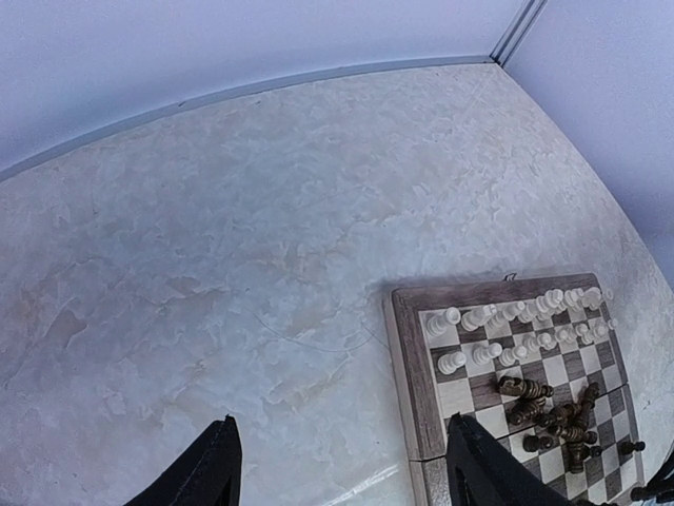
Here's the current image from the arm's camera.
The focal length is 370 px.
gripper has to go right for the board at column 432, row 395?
yes
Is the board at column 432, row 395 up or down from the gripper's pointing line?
down
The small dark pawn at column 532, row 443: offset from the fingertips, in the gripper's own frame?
right: 16.7 cm / down: 17.6 cm / forward: 10.2 cm
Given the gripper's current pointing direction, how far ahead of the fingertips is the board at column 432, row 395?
13.4 cm
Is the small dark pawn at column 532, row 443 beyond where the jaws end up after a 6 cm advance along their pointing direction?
yes
